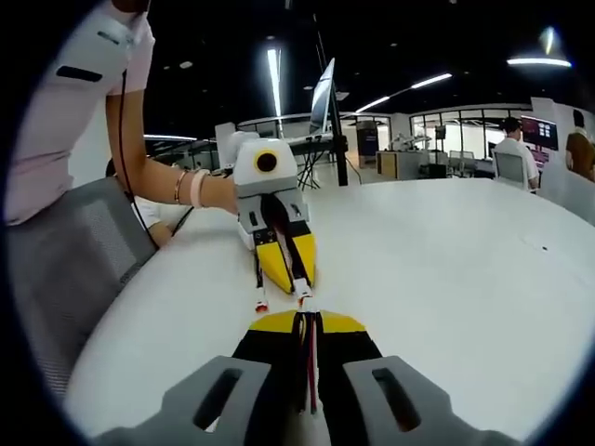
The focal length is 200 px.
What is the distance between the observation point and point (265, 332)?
0.085 metres

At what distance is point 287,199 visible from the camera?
0.744 ft

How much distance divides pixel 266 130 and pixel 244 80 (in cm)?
242.0

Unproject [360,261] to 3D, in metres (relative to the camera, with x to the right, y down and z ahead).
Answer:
(0.060, 0.035, 0.198)

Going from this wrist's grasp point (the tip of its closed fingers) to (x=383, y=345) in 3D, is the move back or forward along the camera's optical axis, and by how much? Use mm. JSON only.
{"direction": "back", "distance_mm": 25}

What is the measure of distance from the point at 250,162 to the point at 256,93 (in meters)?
4.739

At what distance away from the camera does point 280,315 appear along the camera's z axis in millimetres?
103

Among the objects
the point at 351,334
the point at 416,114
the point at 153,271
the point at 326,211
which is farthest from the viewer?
the point at 416,114

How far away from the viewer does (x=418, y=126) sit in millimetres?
4870

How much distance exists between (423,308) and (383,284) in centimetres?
4.4

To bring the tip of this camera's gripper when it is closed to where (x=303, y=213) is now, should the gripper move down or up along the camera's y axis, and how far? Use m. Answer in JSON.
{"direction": "up", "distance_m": 0.072}

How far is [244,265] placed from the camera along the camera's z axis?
0.217m

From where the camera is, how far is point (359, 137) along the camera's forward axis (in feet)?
17.025

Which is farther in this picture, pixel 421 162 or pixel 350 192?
pixel 421 162

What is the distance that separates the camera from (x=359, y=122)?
505.9 centimetres

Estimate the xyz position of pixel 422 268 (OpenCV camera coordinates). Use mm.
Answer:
(119, 41, 167)

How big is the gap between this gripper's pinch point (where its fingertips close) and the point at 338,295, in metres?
0.034

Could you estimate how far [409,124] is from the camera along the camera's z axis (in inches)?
195.12

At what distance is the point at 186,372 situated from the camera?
0.088 m

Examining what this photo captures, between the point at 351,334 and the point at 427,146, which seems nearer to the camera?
the point at 351,334

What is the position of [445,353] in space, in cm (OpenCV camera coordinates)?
(9.0, 7.9, 8.0)

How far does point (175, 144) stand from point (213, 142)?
1.237 m

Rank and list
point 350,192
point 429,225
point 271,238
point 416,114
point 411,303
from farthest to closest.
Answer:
point 416,114, point 350,192, point 429,225, point 271,238, point 411,303

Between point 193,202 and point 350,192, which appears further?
point 350,192

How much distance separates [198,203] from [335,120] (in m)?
0.568

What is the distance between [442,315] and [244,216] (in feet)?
0.701

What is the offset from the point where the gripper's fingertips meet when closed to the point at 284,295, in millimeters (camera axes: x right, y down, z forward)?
(-27, 3, 36)
